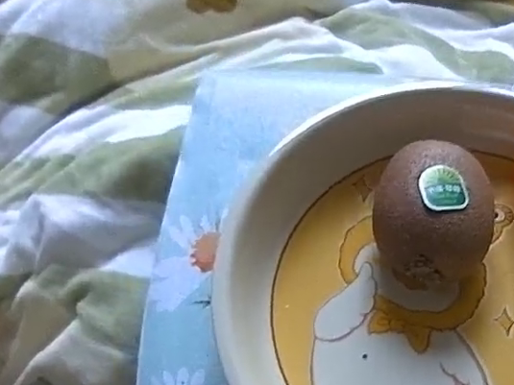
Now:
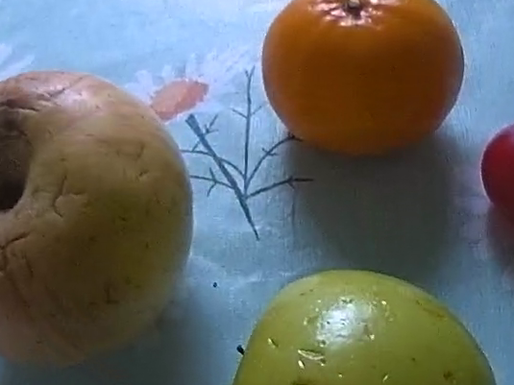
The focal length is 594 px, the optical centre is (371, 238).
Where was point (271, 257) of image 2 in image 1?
out of view
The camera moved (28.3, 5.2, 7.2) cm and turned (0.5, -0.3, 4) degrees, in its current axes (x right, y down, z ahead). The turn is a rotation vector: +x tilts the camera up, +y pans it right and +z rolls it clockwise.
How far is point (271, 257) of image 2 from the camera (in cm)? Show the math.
Match in image 1: out of view, so can't triangulate
Depth by eye ≈ 16.3 cm
